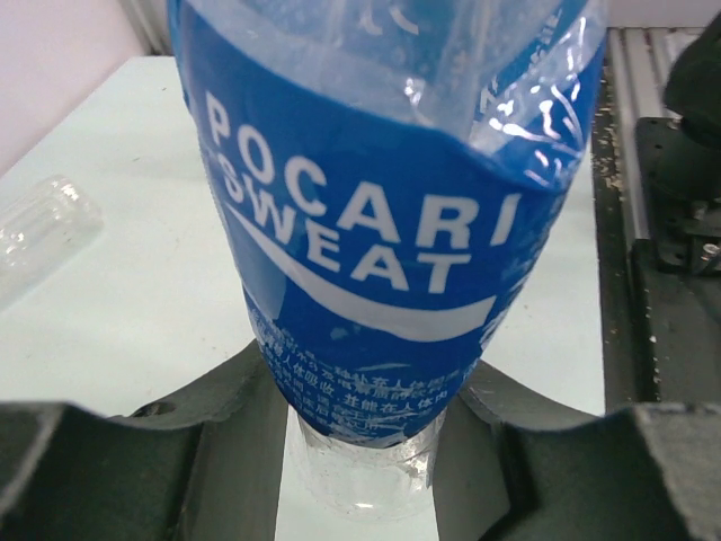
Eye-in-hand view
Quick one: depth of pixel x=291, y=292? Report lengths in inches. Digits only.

2.6

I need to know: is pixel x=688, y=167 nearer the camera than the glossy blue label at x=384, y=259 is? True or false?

False

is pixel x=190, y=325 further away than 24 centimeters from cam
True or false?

True

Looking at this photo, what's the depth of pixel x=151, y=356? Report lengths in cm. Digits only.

36.8

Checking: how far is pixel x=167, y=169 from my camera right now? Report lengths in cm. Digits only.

52.4

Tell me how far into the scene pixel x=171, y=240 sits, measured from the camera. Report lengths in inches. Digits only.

17.7

